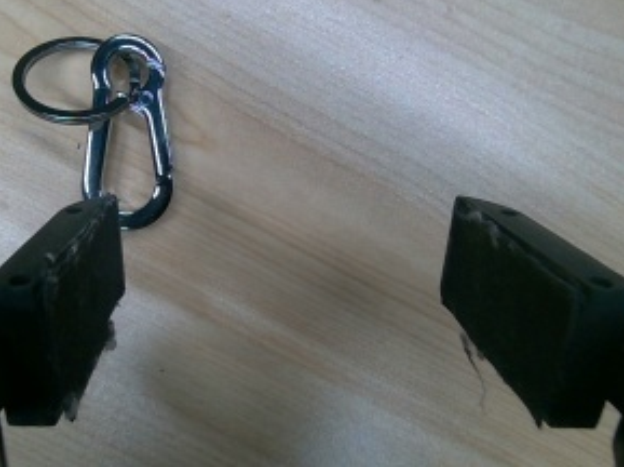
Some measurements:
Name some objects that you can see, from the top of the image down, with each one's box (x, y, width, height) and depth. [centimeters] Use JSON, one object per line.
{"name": "silver metal carabiner", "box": [82, 35, 91, 194], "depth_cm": 12.2}
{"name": "metal key ring", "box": [13, 37, 117, 88], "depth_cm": 11.9}

